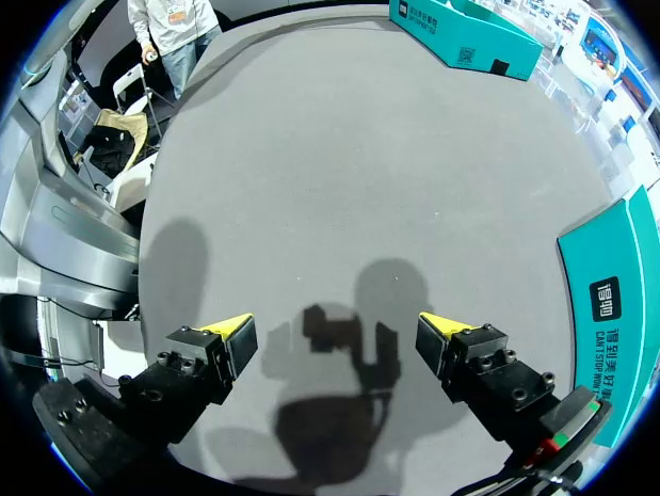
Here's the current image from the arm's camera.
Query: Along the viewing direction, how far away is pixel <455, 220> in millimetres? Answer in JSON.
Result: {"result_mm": 229}
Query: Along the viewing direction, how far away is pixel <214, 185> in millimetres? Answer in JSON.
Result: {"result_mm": 275}
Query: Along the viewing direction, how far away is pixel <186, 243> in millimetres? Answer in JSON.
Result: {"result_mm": 255}
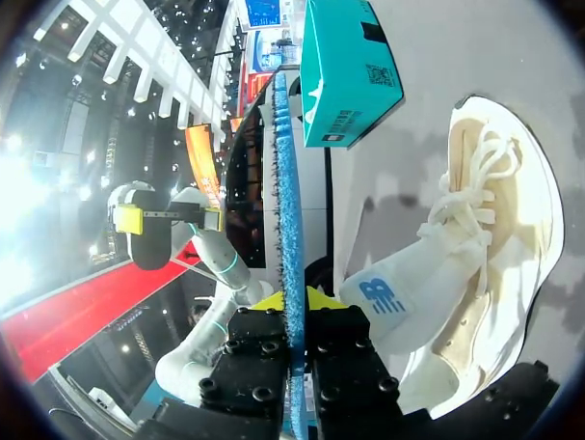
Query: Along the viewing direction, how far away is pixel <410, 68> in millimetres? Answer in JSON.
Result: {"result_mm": 212}
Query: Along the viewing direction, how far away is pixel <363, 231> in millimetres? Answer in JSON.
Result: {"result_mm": 528}
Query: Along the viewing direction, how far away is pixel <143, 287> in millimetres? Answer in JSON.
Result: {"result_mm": 4108}
